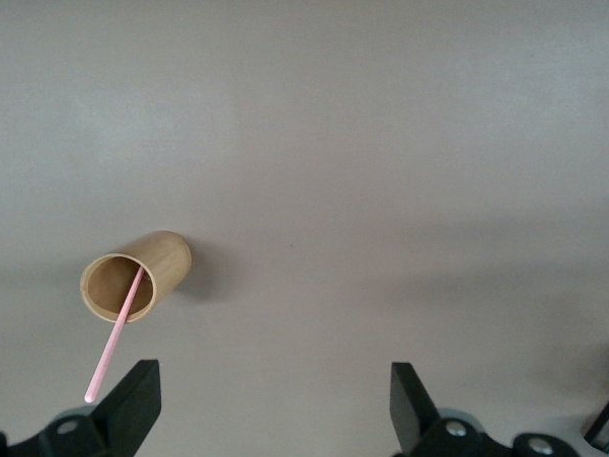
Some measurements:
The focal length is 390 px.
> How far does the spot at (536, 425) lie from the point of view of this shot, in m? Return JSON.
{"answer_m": 0.576}
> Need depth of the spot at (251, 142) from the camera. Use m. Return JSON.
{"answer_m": 0.508}
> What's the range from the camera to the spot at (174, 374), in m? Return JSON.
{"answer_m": 0.573}
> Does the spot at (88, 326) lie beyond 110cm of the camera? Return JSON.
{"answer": false}
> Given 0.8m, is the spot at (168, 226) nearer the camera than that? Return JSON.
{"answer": true}
